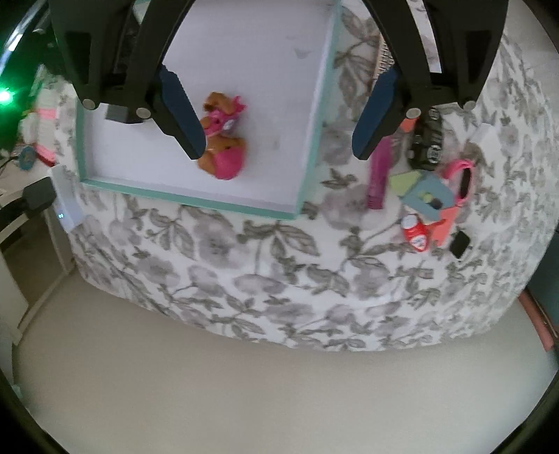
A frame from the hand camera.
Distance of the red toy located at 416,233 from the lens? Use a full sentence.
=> The red toy located at 416,233 appears at a camera distance of 21.8 centimetres.
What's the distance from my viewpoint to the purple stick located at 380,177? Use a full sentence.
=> In this image, the depth of the purple stick located at 380,177 is roughly 20.4 centimetres.
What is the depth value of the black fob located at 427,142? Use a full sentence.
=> From where the picture was taken, the black fob located at 427,142 is about 16.8 centimetres away.
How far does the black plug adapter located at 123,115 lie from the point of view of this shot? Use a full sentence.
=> The camera is separated from the black plug adapter located at 123,115 by 15.7 centimetres.
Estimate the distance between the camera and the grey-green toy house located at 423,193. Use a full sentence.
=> The grey-green toy house located at 423,193 appears at a camera distance of 16.6 centimetres.
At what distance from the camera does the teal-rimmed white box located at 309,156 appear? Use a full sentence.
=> The range from the camera to the teal-rimmed white box located at 309,156 is 18.4 centimetres.
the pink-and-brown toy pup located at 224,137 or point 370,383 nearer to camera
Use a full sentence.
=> When the pink-and-brown toy pup located at 224,137 and point 370,383 are compared by distance to the camera, the closer is the pink-and-brown toy pup located at 224,137.
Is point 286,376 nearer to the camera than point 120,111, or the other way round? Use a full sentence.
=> Between point 286,376 and point 120,111, the nearer to the camera turns out to be point 120,111.
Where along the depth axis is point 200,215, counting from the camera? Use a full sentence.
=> Looking through the camera, point 200,215 is about 24.0 centimetres away.
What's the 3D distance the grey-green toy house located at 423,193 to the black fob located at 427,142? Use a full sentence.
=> As the crow flies, the grey-green toy house located at 423,193 to the black fob located at 427,142 is 5.3 centimetres.
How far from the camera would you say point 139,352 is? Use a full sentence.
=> The camera depth at point 139,352 is 28.1 centimetres.
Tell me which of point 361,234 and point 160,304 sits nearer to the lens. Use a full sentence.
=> Looking at point 361,234 and point 160,304, the camera sits closer to point 361,234.
